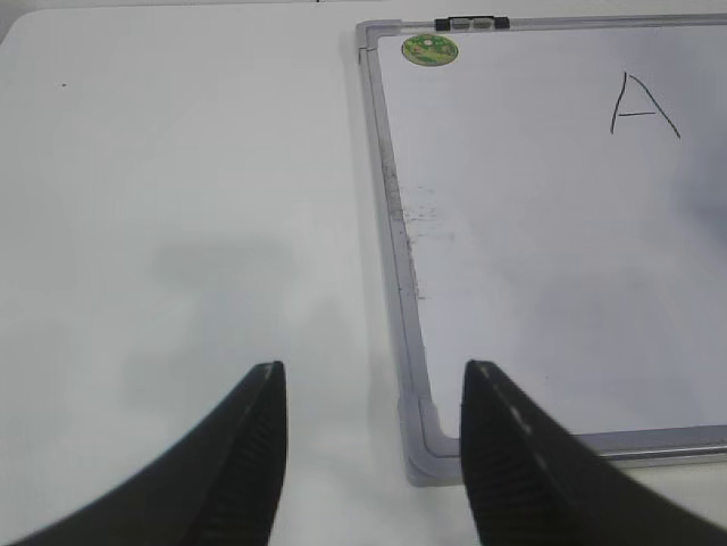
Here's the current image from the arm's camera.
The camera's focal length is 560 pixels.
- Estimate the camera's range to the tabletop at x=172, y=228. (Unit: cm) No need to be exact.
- approximately 40 centimetres
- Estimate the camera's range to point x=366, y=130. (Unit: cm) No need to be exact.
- approximately 47 centimetres
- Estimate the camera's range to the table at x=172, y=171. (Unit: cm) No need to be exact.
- approximately 44 centimetres
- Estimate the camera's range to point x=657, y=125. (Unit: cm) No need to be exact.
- approximately 47 centimetres
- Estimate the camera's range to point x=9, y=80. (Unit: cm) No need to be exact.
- approximately 51 centimetres
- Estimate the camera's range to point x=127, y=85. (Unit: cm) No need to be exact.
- approximately 51 centimetres
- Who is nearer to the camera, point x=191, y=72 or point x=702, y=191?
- point x=702, y=191
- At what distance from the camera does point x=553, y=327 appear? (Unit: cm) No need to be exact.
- approximately 35 centimetres
